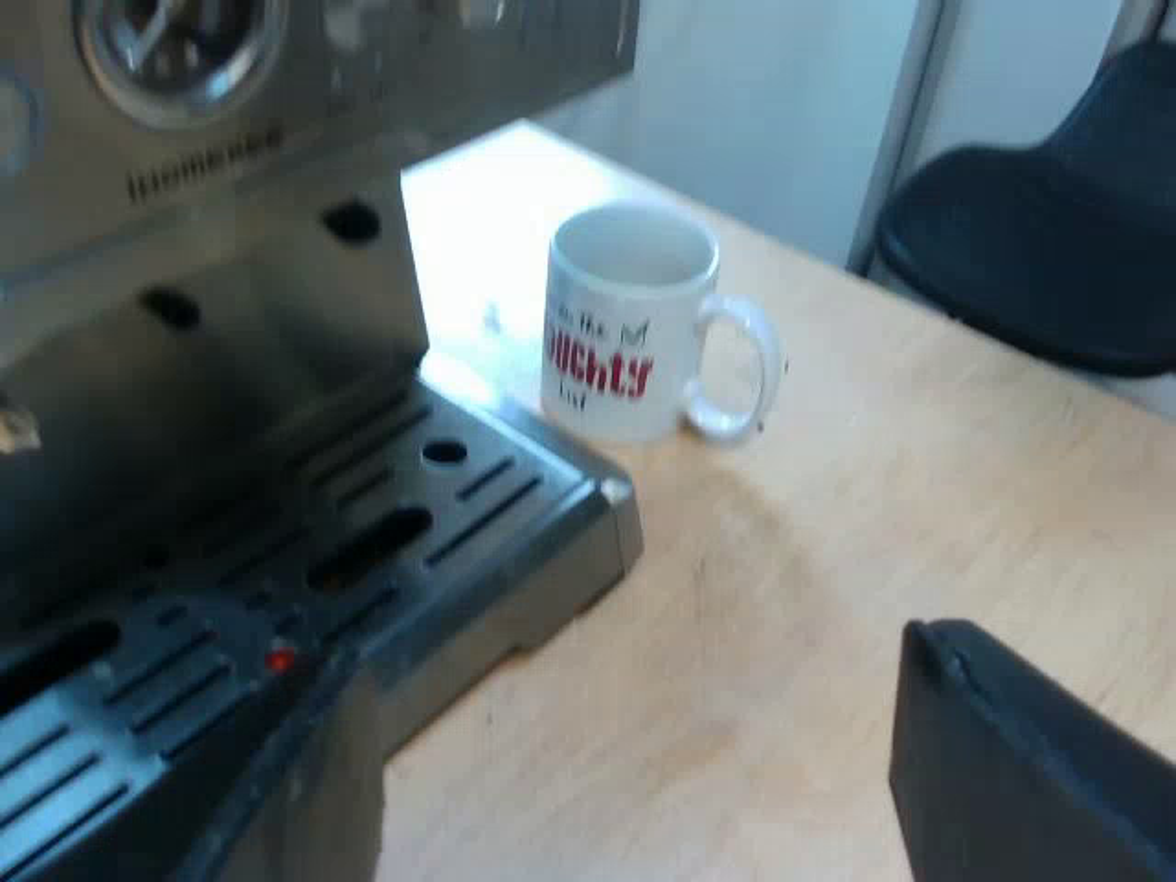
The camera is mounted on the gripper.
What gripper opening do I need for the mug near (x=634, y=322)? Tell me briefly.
Just about 0.103 meters.

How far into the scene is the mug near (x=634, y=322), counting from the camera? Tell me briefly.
0.499 meters or so.

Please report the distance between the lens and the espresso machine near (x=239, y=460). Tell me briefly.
Close to 0.442 meters.

